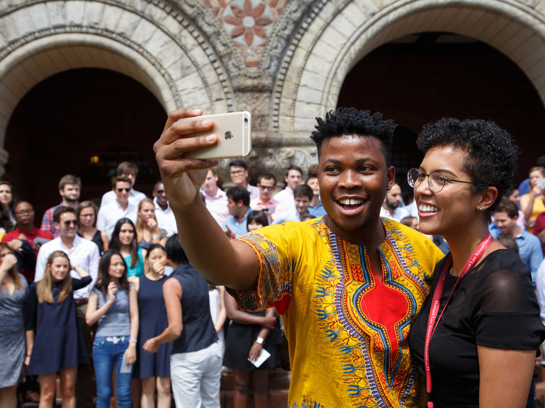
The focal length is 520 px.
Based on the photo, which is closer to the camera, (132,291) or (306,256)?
(306,256)

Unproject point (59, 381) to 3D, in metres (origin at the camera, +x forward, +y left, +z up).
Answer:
(4.88, 1.98, -1.65)

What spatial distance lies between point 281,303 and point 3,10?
705cm

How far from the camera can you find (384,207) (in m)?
5.98

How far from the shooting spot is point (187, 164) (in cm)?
124

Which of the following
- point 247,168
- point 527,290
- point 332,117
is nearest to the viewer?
point 527,290

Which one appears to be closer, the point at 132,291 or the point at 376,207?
the point at 376,207

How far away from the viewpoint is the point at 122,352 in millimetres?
4481

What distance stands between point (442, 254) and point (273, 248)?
838mm

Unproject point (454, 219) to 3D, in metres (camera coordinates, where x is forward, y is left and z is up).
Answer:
(1.66, -0.58, -0.05)

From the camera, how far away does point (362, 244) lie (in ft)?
5.83

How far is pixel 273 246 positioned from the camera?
1591mm

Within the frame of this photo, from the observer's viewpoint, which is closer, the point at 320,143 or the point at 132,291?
the point at 320,143

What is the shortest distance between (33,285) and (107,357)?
36.4 inches

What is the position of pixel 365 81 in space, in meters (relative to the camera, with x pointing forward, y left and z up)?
(12.00, -2.13, 2.83)

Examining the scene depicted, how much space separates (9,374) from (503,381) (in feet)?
13.6

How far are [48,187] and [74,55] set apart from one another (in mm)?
5317

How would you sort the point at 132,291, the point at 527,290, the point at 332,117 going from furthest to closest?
the point at 132,291 > the point at 332,117 > the point at 527,290

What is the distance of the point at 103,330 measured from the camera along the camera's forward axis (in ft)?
14.8

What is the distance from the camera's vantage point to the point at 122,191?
19.1 ft

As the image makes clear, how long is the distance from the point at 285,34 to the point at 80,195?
6918 mm

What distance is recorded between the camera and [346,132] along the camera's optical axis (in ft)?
5.62

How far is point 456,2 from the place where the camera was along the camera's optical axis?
23.1 feet
